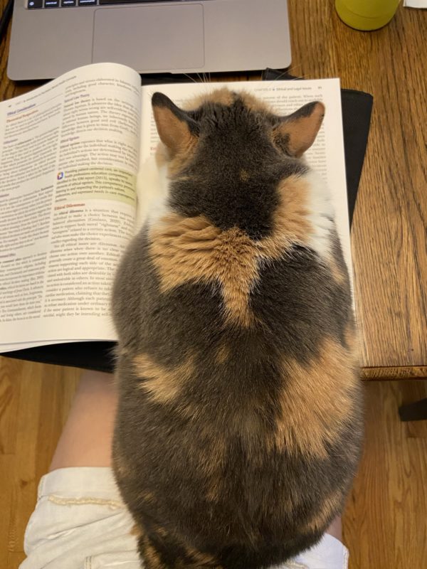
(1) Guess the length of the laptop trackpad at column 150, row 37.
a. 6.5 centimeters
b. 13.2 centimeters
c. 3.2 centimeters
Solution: b
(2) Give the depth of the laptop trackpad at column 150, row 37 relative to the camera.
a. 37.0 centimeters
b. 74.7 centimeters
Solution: b
